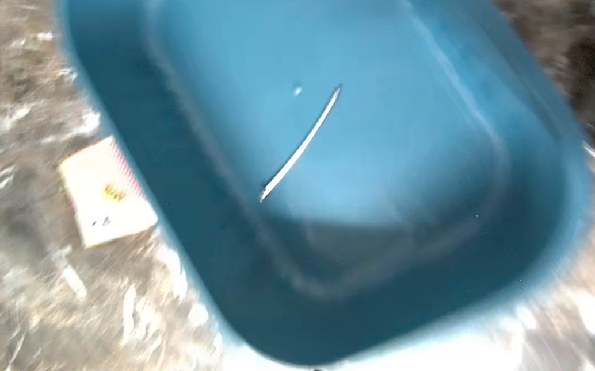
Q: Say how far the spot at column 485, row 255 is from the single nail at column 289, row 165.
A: 10.7 cm.
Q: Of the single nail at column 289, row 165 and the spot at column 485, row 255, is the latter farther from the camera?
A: No.
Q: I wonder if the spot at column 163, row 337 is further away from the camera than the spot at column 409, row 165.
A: Yes.
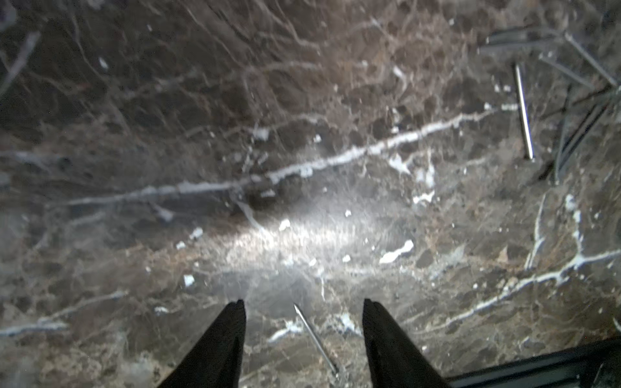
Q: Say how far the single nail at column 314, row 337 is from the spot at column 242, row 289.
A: 7.2 cm.
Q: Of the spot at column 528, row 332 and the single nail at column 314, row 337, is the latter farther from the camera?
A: No.
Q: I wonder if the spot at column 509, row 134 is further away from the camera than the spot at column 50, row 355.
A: Yes.
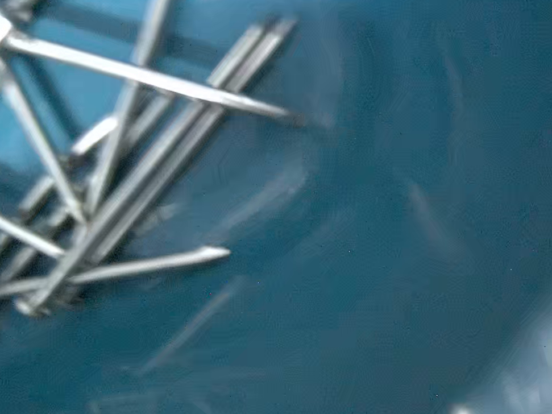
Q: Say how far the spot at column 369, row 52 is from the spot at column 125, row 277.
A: 7.2 cm.
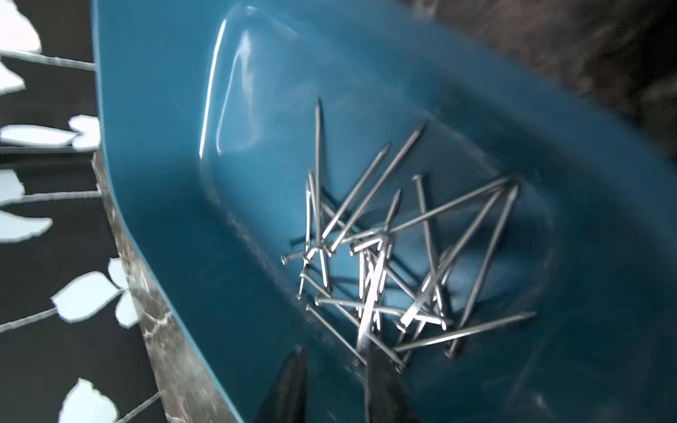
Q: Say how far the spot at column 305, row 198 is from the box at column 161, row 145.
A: 11.7 cm.
